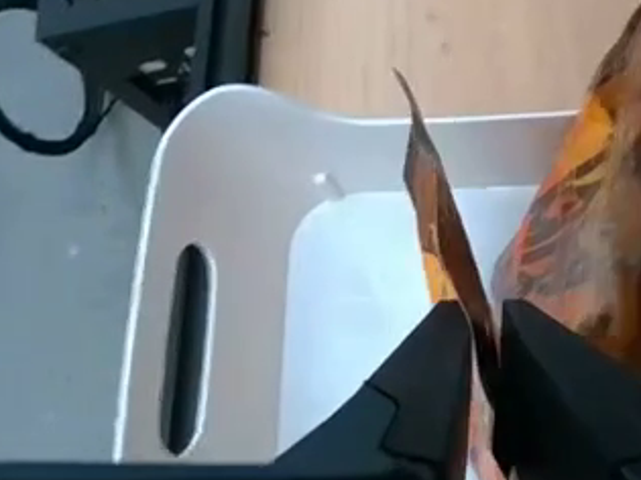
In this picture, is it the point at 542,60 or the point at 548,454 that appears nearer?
the point at 548,454

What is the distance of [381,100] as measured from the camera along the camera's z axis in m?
0.257

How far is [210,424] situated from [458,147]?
11.0 cm

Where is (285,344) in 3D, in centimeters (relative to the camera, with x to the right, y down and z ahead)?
(-1.1, 3.7, 24.0)

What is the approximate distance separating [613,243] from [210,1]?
209 mm

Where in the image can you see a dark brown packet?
[440, 245]

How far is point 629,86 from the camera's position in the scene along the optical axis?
0.392ft

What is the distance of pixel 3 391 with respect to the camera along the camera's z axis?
1289 millimetres

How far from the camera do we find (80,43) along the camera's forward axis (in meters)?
0.705

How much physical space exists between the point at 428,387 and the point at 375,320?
161mm

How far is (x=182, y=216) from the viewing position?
19.0 centimetres

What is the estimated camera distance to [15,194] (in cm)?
139.6

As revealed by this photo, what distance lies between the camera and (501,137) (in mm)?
194

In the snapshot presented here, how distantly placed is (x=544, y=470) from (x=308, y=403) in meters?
0.157

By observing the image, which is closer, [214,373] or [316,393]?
[214,373]

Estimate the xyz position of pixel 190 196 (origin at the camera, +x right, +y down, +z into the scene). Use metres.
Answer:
(-0.036, -0.012, 0.193)

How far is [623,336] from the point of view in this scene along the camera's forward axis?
0.353 ft
